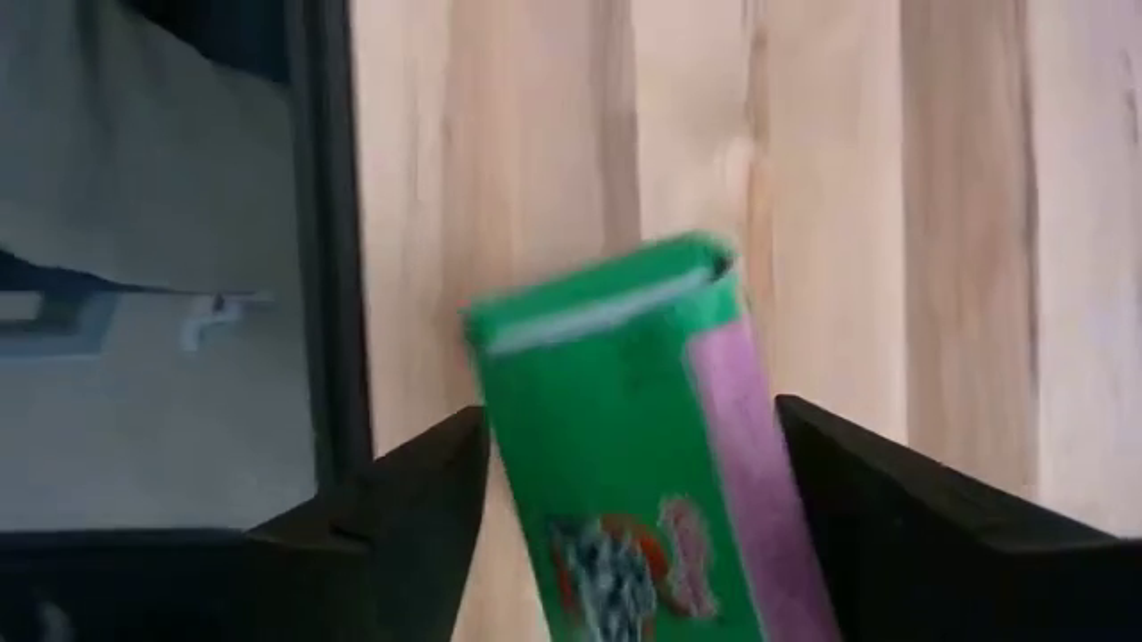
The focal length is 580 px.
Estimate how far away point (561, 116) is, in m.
0.196
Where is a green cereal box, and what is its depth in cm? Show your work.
Position in the image: (636, 444)
Endpoints: (516, 505), (780, 432)
Apparent size = sqrt((780 - 516)^2 + (505 - 432)^2) = 274 px
True size: about 3.5 cm
Depth = focal length * true size / apparent size = 580 * 3.5 / 274 = 7.4 cm
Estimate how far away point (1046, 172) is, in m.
0.191
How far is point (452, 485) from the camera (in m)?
0.083
